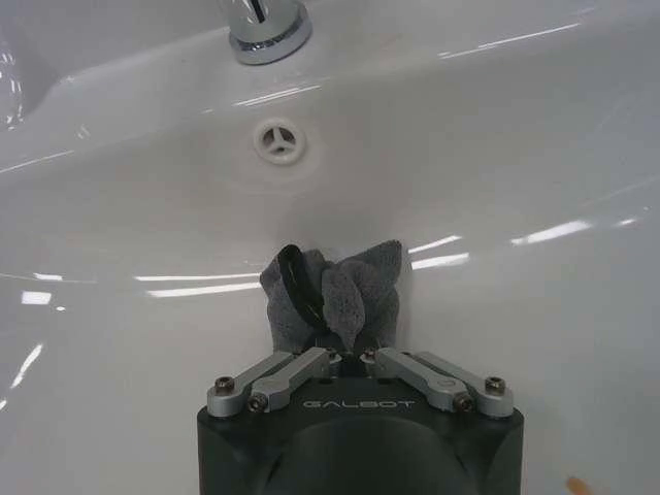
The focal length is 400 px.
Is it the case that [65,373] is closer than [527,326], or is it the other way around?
[527,326]

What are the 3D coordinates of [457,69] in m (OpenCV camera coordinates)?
(0.064, -0.088, 0.193)

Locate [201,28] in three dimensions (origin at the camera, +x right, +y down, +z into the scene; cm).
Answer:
(-8.1, -14.7, 26.2)

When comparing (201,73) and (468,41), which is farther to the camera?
(201,73)

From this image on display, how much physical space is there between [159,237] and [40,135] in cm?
10.0

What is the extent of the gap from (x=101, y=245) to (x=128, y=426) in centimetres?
12.2

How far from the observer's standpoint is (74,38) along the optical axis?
271 mm

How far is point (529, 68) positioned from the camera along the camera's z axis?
0.621 ft

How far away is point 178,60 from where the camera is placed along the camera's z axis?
26.1cm

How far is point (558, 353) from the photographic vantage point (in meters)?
0.21

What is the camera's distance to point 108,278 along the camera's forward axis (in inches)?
11.19

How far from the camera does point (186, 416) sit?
25.2 cm

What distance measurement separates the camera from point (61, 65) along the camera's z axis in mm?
285

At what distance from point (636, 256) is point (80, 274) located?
1.151 feet

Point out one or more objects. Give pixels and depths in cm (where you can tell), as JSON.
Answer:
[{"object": "tap", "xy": [263, 20], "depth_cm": 21.6}, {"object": "dark towel", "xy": [355, 285]}, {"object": "bowl", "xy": [494, 135], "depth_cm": 21.1}]

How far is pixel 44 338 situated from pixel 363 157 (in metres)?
0.26

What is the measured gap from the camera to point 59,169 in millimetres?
243
